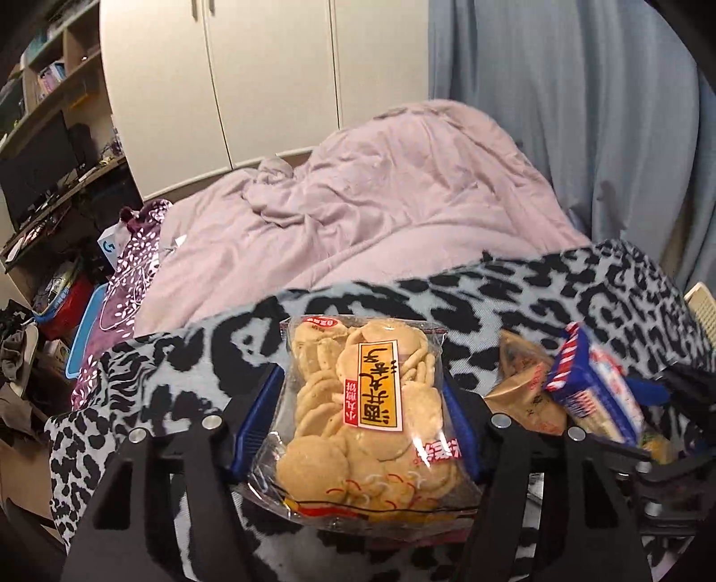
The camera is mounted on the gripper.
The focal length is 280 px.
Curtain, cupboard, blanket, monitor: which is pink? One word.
Blanket
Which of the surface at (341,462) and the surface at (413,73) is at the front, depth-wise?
The surface at (341,462) is in front.
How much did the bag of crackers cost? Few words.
Can't tell from the photo.
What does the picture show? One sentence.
A gripper is at a clear bag of round crackers over a bed with leopard-print fabric, with other snack packets to the right.
